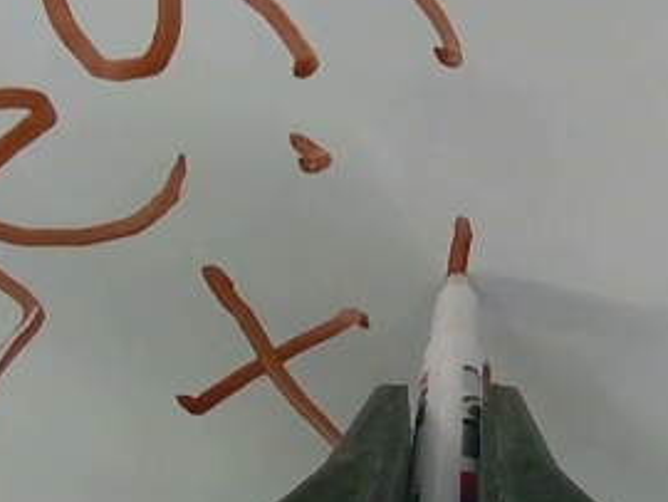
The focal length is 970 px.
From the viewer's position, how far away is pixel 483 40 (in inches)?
6.52

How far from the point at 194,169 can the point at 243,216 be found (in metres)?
0.012

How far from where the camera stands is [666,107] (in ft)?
0.566

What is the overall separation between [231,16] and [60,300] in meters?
0.061

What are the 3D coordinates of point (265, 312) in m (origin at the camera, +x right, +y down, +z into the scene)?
(-0.012, 0.012, 0.188)

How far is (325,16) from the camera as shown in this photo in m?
0.162

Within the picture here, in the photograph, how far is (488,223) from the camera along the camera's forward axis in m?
0.182

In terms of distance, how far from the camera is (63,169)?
17.2 centimetres

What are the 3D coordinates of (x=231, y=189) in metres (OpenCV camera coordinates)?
(-0.017, -0.011, 0.176)

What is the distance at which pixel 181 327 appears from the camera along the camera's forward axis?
18.8 cm

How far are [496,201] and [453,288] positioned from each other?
0.060ft

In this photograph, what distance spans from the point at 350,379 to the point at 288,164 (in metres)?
0.048

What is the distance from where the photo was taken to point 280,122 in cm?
17.1

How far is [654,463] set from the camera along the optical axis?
0.703 ft

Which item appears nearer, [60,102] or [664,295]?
[60,102]

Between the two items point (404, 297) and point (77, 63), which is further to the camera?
point (404, 297)

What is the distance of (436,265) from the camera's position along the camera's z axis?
18.6 centimetres

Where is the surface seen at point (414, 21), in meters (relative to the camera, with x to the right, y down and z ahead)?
(0.014, -0.038, 0.163)

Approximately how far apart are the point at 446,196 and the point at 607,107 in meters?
0.034
